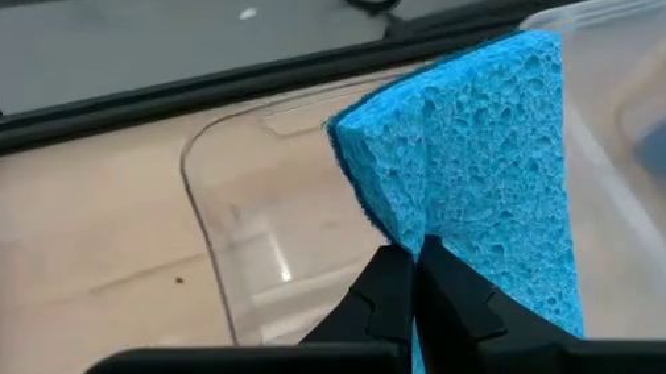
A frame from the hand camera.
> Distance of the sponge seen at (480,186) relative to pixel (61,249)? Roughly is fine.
about 30 cm
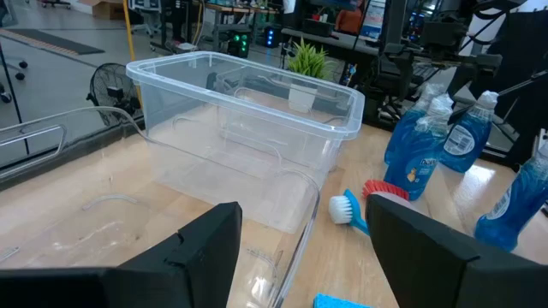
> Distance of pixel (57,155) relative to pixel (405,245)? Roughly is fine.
about 44 cm
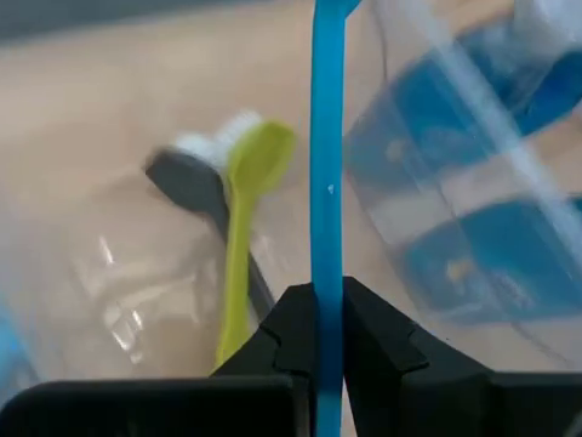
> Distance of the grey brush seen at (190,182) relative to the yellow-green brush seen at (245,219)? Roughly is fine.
about 4 cm
